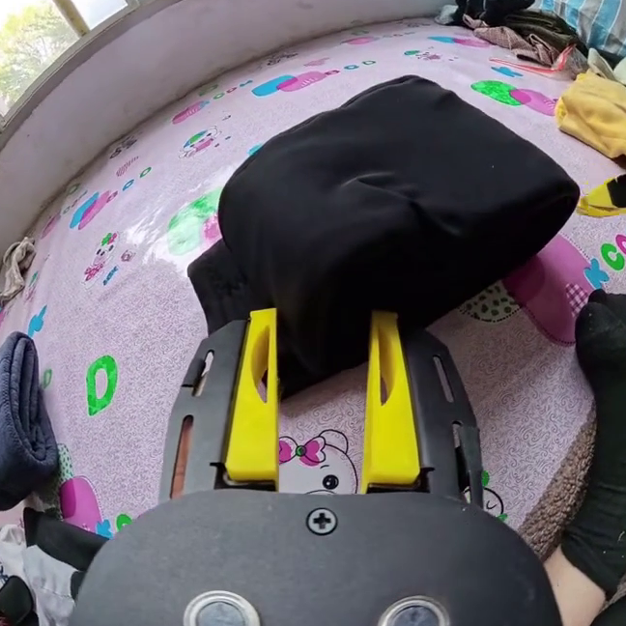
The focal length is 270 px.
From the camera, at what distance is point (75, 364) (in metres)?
0.410

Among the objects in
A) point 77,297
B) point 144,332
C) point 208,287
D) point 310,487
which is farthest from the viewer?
point 77,297

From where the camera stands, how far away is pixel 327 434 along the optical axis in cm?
26.0

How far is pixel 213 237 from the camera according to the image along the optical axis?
1.386 ft

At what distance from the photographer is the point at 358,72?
621 mm

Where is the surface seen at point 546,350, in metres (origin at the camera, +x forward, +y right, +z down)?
(0.232, 0.258, 0.040)

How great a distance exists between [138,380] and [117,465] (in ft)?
0.451

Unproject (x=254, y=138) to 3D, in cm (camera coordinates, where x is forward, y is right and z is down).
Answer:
(55.8, -13.8, -41.2)

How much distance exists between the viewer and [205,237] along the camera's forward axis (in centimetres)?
43.8

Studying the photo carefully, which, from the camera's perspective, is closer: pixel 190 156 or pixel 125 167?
pixel 190 156

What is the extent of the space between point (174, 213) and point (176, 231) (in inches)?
2.50

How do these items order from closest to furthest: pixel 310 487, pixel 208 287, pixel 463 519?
pixel 463 519 < pixel 310 487 < pixel 208 287

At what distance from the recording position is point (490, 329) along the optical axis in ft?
0.850

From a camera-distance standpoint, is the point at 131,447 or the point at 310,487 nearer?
the point at 310,487

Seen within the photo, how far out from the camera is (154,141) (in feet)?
2.607

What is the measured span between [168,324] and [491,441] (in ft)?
1.449

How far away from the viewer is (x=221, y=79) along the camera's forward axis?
0.942 m

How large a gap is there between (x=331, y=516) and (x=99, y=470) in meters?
0.475

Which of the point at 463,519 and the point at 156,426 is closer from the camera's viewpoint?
the point at 463,519

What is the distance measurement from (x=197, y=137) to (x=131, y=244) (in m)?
0.408

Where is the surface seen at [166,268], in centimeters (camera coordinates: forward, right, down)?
(43.3, -25.7, -8.0)

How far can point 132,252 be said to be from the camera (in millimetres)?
491

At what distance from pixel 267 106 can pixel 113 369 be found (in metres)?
0.754
